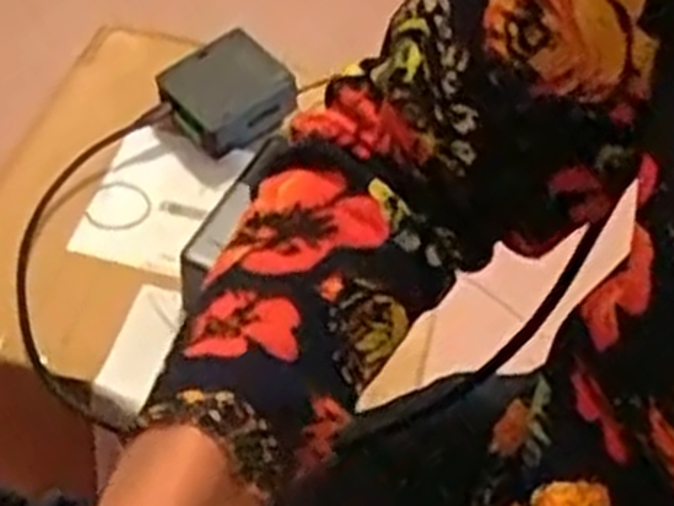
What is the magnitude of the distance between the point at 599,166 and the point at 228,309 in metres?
0.13

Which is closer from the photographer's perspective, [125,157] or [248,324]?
[248,324]

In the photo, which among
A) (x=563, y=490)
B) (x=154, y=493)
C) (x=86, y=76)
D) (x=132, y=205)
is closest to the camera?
(x=154, y=493)

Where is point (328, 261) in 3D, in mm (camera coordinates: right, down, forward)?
(-3, 3, 358)

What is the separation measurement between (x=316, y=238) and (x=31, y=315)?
0.37 m

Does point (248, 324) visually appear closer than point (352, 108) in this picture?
Yes

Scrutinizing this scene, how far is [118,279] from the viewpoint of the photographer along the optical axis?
70.6 cm

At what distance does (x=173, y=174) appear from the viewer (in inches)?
30.65

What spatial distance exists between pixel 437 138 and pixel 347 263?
0.165 feet

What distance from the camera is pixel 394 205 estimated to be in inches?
14.76

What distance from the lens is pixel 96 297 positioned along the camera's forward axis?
0.70m

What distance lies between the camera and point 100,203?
2.480ft

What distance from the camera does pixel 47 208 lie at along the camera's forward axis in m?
0.73

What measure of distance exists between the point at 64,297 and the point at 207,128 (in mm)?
154

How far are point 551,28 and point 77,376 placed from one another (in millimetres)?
425

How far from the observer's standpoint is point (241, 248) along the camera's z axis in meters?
0.36

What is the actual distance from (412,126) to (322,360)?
8.3 cm

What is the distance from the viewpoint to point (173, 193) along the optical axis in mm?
766

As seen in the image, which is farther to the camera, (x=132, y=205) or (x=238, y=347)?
(x=132, y=205)

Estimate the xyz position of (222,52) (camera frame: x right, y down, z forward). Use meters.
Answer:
(-0.082, -0.143, 0.787)

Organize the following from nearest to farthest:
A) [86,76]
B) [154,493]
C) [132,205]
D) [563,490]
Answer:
[154,493], [563,490], [132,205], [86,76]

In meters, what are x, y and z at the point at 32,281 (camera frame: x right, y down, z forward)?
(-0.193, 0.019, 0.697)

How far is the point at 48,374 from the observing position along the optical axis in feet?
2.18
